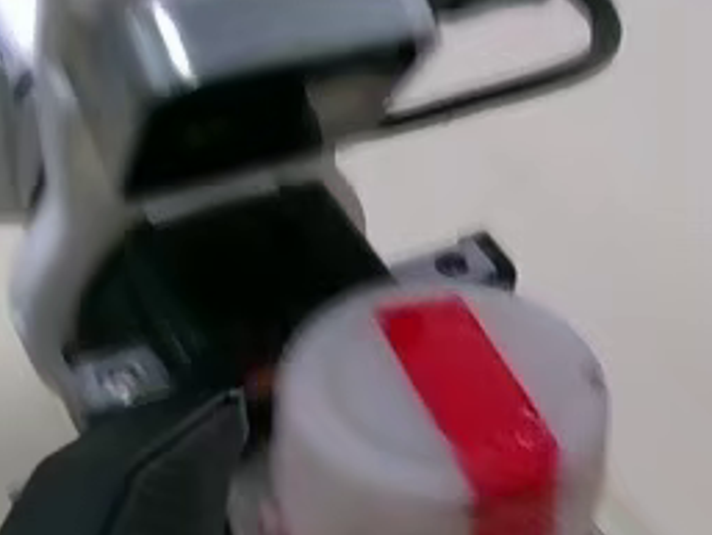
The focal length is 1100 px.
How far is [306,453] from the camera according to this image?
4.85 inches

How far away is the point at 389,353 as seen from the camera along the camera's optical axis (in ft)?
0.426

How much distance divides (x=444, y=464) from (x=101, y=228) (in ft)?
0.311

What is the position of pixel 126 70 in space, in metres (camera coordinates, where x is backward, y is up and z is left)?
(-0.138, 0.024, 0.028)

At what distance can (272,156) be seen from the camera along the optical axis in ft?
0.567

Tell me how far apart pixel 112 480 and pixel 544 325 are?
7.0 centimetres

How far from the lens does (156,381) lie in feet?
0.578

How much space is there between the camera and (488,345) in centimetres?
13.0

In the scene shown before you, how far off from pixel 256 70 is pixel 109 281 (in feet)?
0.226

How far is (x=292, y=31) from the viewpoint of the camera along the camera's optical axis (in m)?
0.141

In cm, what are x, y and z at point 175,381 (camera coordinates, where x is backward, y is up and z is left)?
(-17.3, -1.8, 2.8)

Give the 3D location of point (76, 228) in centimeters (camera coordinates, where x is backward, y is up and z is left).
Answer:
(-19.4, 0.6, 4.8)

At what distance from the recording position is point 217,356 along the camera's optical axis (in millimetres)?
172

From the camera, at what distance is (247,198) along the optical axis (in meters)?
0.194

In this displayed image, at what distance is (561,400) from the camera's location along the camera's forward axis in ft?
0.405
